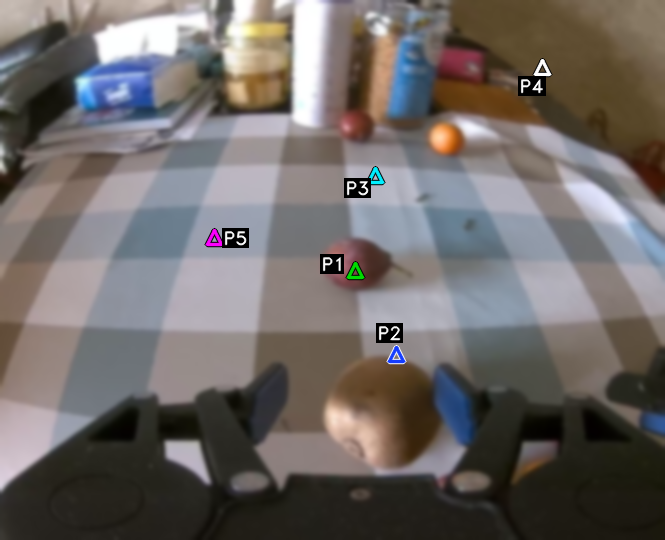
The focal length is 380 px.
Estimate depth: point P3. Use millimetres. 343 millimeters
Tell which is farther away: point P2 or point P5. point P5
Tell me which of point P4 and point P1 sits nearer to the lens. point P1
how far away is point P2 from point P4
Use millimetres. 1689 millimeters
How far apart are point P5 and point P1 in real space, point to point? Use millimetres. 119 millimeters
